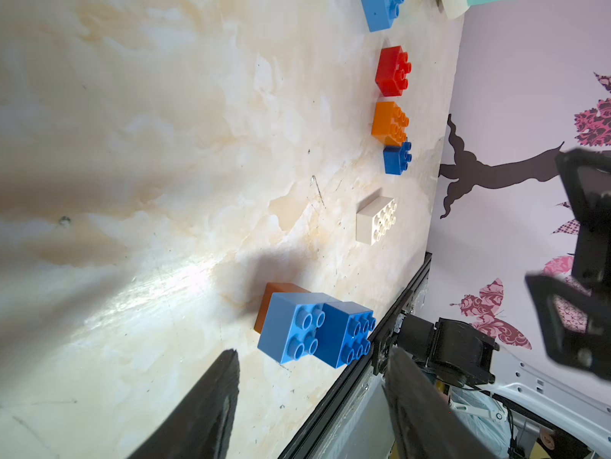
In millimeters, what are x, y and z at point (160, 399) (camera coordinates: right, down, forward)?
(-70, 76, 128)

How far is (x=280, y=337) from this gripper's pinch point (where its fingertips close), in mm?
47

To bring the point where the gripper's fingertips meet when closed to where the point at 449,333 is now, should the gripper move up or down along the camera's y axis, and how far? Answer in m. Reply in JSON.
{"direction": "down", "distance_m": 0.109}

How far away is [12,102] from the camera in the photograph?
71 mm

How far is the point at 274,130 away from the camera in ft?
0.498

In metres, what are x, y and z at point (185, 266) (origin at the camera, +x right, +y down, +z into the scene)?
(-0.057, 0.016, 0.124)

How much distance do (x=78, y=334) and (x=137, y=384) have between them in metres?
0.036

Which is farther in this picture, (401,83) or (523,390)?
(523,390)

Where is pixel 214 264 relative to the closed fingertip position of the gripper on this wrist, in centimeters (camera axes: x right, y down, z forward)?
(-5.0, -3.0, 4.0)

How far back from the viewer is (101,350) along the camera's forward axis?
103 mm

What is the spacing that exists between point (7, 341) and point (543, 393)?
0.556 metres

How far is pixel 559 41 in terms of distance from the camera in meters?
0.484

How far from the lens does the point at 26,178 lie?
0.252ft

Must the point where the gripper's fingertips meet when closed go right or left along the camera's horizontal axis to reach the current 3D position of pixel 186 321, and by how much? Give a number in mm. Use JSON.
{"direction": "left", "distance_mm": 61}

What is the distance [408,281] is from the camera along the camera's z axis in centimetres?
54.1

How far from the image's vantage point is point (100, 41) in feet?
0.271

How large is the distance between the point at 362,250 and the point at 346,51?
19.1 cm

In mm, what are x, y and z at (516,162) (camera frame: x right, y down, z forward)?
(475, -141, 562)

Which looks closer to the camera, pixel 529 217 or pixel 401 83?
pixel 401 83

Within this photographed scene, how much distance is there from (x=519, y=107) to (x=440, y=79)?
0.240m

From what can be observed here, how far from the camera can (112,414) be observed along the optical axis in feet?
0.365

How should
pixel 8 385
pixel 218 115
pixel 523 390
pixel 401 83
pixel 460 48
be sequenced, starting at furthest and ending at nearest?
pixel 460 48 → pixel 523 390 → pixel 401 83 → pixel 218 115 → pixel 8 385

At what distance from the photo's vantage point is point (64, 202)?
8.5cm

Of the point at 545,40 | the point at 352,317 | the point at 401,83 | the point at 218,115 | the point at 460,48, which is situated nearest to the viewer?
the point at 218,115

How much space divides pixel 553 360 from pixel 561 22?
0.646 meters

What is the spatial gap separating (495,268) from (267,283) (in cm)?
67.7
